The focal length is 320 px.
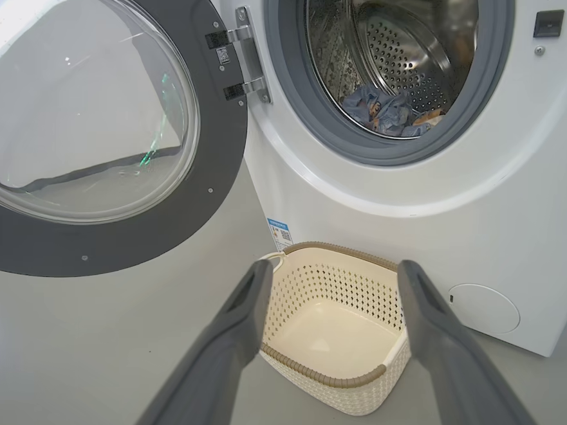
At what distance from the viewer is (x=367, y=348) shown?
0.519 meters

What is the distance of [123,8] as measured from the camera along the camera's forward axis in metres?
0.371

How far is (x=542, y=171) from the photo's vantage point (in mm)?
287

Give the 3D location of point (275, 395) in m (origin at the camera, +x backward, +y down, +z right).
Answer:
(-0.488, 0.285, -0.011)

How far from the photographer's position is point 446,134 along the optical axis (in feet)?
1.160

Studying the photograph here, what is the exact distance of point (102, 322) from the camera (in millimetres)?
755

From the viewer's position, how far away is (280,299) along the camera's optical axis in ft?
1.905

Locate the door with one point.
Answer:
[73,116]

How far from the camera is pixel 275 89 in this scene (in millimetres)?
504

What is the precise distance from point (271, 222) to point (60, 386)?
50.6cm

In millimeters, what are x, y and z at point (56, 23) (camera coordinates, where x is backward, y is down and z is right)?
(-343, -194, -231)

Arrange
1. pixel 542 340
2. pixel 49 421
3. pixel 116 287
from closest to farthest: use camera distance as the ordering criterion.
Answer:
pixel 542 340
pixel 49 421
pixel 116 287

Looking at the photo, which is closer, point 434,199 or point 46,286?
point 434,199

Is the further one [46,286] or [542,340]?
[46,286]

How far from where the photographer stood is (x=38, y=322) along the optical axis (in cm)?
81.7

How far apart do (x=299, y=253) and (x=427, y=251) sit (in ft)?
0.758

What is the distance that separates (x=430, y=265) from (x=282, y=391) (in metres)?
0.303

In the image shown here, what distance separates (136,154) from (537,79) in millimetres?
470

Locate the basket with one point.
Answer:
(325, 376)
